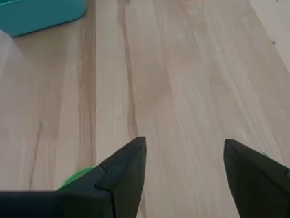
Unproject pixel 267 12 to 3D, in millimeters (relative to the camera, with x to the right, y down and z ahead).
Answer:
(173, -138, 298)

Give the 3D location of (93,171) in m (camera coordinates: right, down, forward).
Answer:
(-0.016, 0.019, 0.070)

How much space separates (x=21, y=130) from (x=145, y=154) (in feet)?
0.789

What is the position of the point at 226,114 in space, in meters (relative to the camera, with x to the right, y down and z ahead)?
(0.090, 0.006, 0.238)

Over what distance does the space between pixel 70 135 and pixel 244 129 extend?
0.195m

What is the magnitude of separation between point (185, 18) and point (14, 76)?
25.9 centimetres

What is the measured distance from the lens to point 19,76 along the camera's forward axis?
330 millimetres

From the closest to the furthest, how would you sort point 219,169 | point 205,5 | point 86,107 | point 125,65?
point 219,169
point 86,107
point 125,65
point 205,5

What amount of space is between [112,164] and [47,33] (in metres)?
0.351

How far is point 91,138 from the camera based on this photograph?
25.8 centimetres

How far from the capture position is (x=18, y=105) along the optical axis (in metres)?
0.303

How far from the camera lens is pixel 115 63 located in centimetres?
30.7

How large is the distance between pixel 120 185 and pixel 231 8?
13.05 inches

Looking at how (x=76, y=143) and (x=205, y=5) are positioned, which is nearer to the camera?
(x=76, y=143)

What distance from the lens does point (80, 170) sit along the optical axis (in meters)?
0.243

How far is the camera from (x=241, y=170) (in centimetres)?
8.4

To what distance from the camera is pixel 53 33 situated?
1.189 feet

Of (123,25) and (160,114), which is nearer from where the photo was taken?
(160,114)

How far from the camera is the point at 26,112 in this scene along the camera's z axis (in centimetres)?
29.5

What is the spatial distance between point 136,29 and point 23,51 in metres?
0.175

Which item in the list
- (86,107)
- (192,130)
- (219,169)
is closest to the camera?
(219,169)

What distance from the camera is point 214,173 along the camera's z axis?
21.2 cm

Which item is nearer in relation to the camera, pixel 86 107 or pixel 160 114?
pixel 160 114
